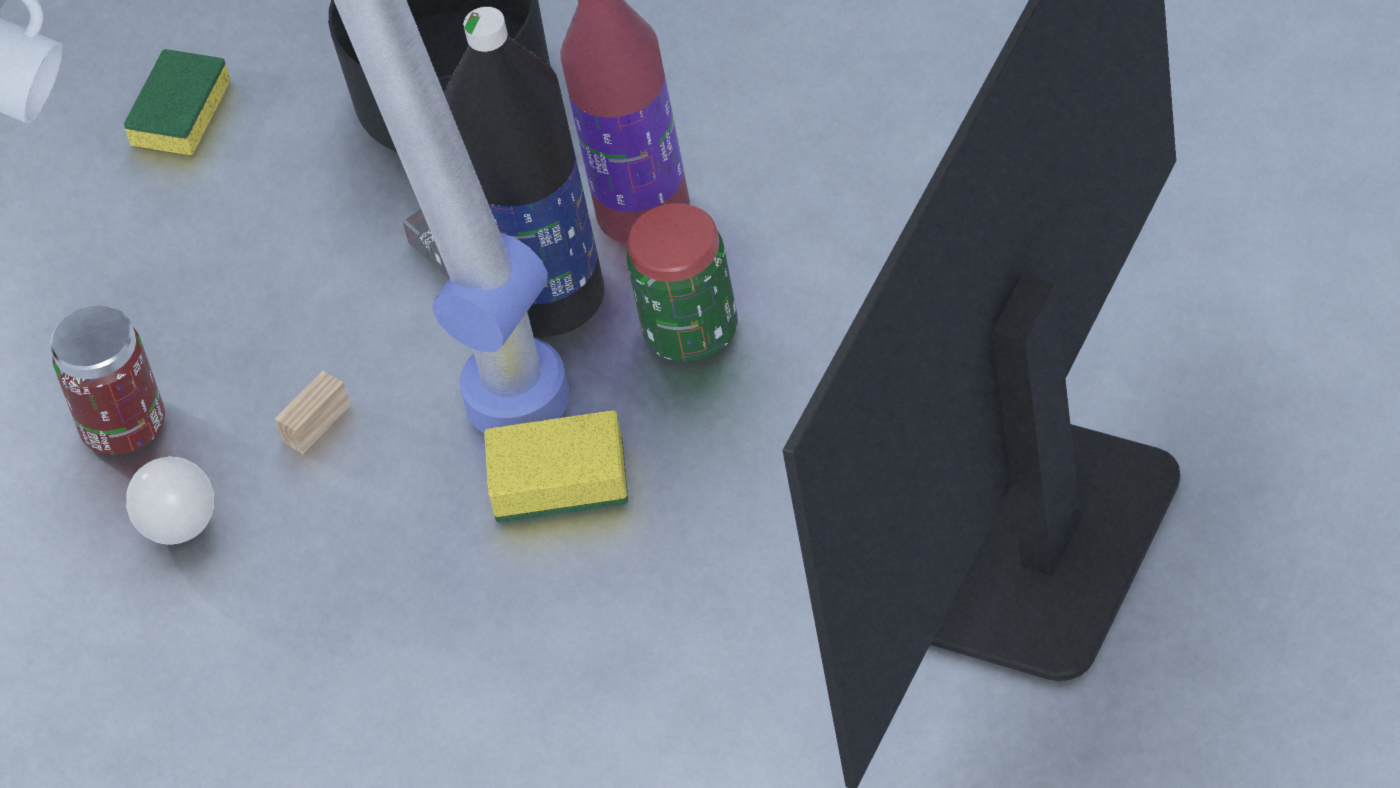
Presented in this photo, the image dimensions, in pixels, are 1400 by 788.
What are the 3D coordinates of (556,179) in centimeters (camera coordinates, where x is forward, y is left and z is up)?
(345.4, 10.8, 16.2)

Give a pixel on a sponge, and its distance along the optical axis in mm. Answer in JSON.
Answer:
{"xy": [555, 466], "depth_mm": 3447}

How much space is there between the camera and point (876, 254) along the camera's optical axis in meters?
3.585

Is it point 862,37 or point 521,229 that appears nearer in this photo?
point 521,229

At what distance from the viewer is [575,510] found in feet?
11.352

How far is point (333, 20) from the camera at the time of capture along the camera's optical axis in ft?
12.133

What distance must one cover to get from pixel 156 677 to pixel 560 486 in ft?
1.094

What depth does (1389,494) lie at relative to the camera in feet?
11.065

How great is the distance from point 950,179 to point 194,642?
0.768 metres

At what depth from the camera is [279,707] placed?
133.16 inches

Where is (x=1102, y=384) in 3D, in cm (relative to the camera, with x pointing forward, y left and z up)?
(347.3, -30.5, 0.7)

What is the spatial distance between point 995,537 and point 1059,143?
13.43 inches

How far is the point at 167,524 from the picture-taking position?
3.449m

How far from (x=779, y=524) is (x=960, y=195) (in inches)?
18.85

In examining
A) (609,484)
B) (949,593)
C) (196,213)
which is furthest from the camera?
(196,213)

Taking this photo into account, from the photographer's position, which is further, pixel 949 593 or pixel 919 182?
pixel 919 182

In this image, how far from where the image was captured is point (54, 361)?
3.504m

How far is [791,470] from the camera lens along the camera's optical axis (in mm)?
2872

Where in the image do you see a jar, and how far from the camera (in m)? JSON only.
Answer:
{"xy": [107, 380], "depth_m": 3.485}
